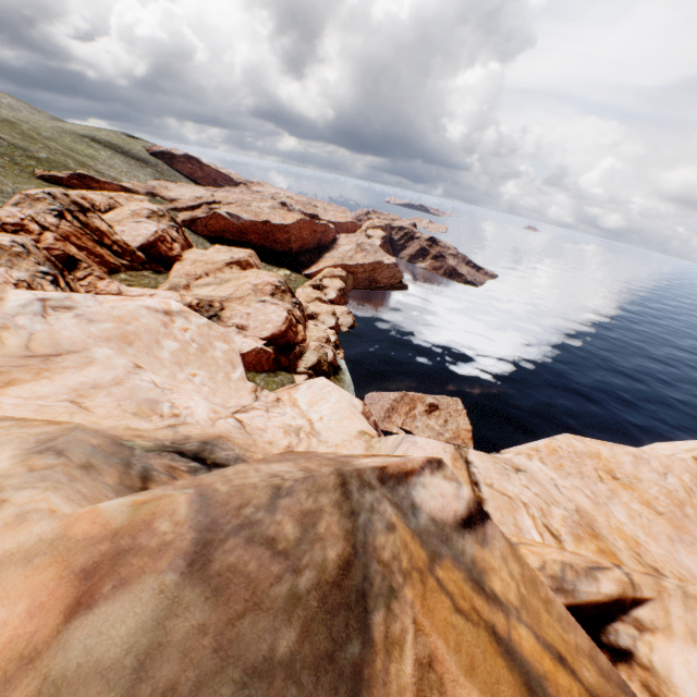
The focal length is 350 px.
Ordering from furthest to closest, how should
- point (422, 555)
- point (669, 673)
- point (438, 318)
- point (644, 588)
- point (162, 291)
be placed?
point (438, 318)
point (162, 291)
point (644, 588)
point (669, 673)
point (422, 555)

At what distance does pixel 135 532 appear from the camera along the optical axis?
346cm

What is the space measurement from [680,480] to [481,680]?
1423cm

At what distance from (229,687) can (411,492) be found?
107 inches

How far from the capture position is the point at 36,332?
10.4m

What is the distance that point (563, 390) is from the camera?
5922 centimetres

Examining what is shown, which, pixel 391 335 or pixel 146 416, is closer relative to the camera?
pixel 146 416

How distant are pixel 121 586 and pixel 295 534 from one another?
1536 millimetres

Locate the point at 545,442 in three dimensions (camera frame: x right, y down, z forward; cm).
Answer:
(797, 382, 1413)

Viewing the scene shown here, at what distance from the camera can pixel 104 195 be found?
59.3 m

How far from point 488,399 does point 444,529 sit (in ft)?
170

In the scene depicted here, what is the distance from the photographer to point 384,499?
4.26 meters

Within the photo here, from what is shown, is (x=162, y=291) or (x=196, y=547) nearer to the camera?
(x=196, y=547)

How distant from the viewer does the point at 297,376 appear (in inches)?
1689

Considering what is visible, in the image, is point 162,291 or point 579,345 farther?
point 579,345

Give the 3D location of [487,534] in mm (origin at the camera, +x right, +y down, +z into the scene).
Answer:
(1852, 2477, 4648)

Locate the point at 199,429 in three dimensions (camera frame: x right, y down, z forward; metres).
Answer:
(-4.16, 2.27, 9.75)

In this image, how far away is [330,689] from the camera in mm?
2641

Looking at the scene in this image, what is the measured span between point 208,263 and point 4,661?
2341 inches

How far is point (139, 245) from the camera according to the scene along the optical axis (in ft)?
164

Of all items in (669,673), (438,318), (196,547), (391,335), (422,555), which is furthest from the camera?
(438,318)

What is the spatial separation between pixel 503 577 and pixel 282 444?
7786 millimetres

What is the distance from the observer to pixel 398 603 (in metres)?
3.31
